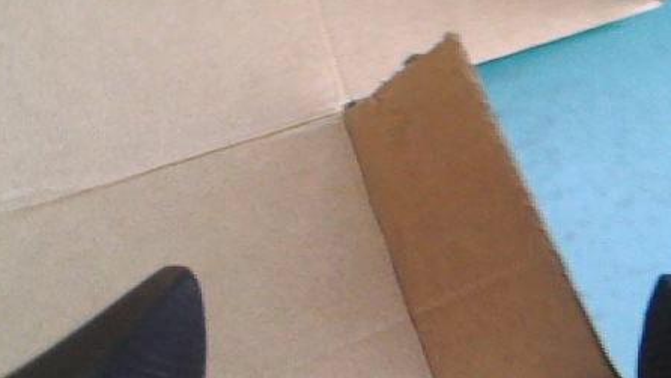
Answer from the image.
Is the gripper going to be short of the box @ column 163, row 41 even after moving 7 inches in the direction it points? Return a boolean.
false
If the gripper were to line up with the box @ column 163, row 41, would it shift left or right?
left
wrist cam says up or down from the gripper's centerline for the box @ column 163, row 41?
up
